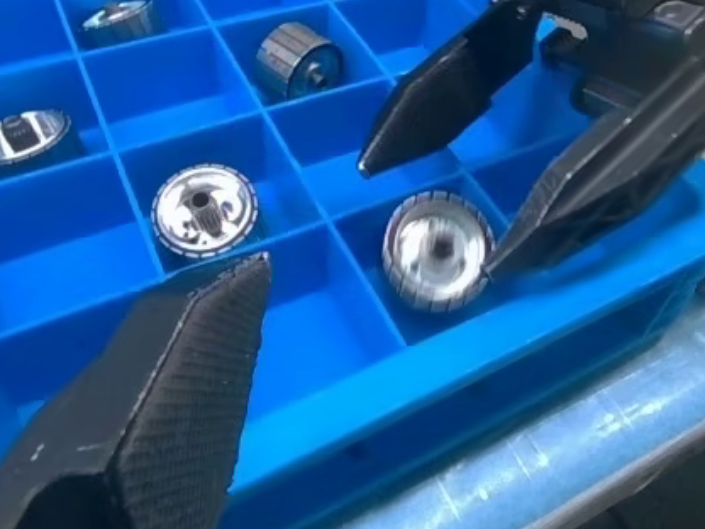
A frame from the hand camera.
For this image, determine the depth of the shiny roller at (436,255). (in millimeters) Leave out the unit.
219
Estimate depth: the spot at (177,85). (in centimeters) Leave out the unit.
28
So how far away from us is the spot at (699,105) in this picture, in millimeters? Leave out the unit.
161
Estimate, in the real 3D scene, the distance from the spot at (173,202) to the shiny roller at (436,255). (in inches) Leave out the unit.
4
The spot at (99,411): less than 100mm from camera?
Yes
